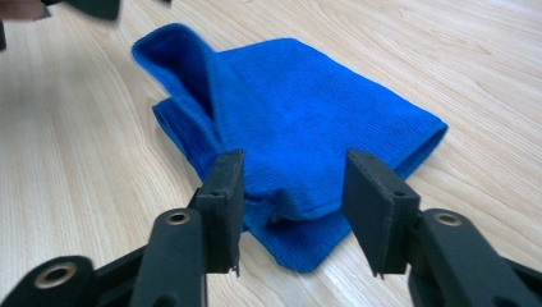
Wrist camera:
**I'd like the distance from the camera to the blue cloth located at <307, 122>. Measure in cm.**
Looks like 19.8 cm.

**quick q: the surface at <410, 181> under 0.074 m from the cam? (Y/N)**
N

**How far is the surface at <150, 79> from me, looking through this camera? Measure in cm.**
That's 25.6 cm.

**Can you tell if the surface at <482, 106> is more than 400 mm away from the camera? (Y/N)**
N

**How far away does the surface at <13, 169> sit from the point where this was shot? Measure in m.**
0.196 m.

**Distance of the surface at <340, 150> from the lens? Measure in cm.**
The camera is 17.9 cm from the surface at <340, 150>.

